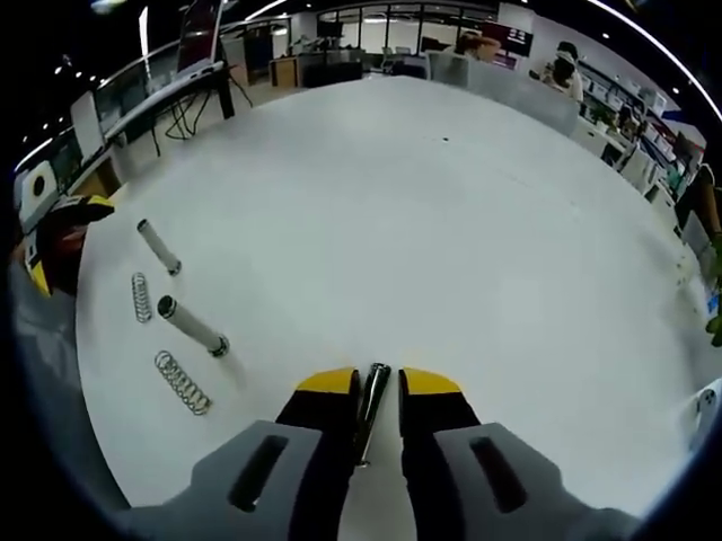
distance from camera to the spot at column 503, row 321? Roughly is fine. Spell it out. fourteen centimetres
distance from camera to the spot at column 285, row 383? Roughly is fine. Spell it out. twelve centimetres
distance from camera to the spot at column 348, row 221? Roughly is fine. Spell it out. twenty centimetres
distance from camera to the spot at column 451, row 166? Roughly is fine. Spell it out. twenty-seven centimetres
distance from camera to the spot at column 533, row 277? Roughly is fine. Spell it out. seventeen centimetres
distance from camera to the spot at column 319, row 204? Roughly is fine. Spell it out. twenty-one centimetres
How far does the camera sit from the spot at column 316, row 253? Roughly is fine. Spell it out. eighteen centimetres
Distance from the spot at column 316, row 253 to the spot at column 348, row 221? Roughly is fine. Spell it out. four centimetres
